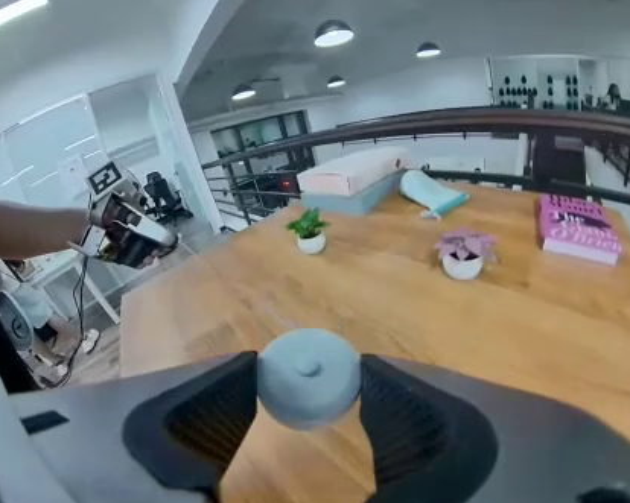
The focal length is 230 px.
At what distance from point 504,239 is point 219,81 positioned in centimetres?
584.6

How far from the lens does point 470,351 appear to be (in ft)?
0.769

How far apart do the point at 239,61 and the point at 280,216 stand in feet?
18.261

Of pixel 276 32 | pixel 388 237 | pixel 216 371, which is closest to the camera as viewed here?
pixel 216 371

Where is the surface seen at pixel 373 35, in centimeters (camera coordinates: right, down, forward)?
(140.4, -510.1, 408.8)

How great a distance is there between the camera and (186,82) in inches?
86.40

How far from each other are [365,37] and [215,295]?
21.681ft

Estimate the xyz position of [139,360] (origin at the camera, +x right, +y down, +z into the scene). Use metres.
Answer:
(-0.313, 0.200, 0.333)

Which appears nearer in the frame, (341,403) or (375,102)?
(341,403)

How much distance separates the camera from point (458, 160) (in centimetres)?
526.2

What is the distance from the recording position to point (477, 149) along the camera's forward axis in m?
4.826

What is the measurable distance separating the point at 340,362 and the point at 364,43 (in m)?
6.955

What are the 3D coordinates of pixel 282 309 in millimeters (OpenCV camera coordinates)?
(-55, 99, 384)

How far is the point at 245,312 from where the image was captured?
0.396 metres

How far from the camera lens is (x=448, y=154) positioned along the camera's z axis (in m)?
5.390

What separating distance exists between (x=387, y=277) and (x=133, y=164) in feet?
17.621

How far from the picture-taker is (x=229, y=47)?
11.306ft

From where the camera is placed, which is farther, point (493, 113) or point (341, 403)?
point (493, 113)

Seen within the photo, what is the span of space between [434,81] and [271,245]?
6562 mm

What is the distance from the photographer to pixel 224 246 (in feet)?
2.183

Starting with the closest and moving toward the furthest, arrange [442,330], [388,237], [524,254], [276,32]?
[442,330] → [524,254] → [388,237] → [276,32]

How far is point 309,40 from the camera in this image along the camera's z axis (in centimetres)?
398.7

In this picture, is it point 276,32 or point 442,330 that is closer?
point 442,330
